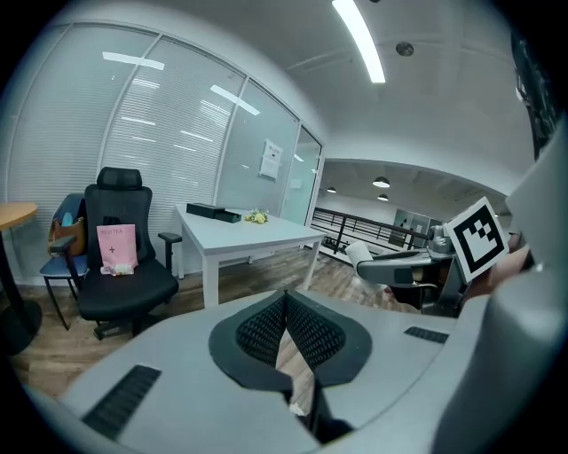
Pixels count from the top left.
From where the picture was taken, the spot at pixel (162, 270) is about 2.0 ft away.
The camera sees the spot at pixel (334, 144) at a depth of 9.6 ft.
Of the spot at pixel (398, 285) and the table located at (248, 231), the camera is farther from the table located at (248, 231).
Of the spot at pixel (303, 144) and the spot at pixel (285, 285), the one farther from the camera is the spot at pixel (303, 144).
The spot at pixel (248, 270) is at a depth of 5.7 ft.
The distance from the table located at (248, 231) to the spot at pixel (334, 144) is 10.9 ft.
